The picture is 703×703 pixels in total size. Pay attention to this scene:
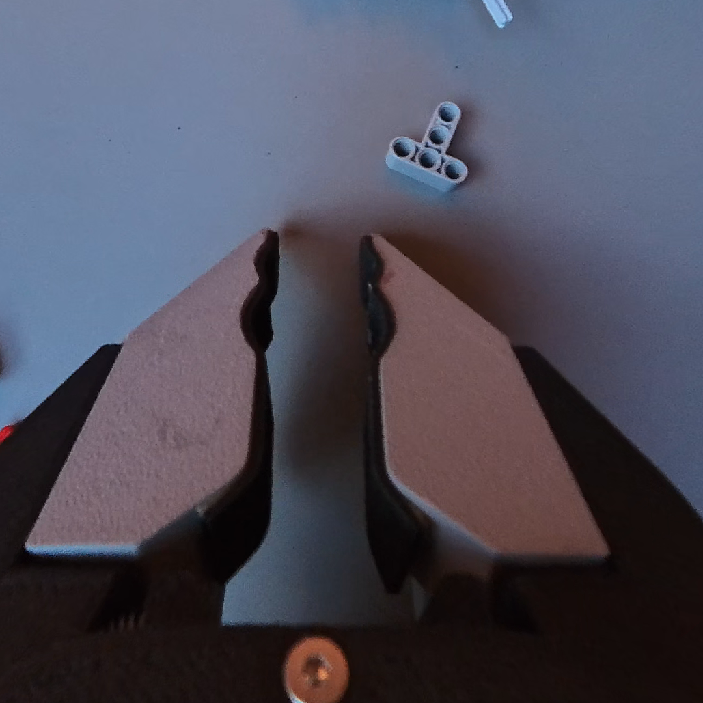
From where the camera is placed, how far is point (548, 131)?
16.7 cm

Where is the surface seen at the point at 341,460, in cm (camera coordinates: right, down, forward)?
(-0.4, 2.8, 15.2)

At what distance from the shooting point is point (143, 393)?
84mm

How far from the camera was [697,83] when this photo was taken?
0.174 m

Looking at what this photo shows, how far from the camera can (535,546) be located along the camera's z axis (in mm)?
69

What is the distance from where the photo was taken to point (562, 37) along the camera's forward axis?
170mm

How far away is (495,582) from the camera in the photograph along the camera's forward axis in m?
0.067

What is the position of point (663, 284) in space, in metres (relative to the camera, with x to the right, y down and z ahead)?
(0.091, -0.022, 0.167)

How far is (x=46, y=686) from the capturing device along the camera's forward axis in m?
0.051

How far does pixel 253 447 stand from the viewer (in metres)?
0.077

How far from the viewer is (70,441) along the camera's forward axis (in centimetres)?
7.7

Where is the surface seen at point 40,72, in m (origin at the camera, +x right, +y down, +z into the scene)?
(-0.092, -0.083, 0.149)
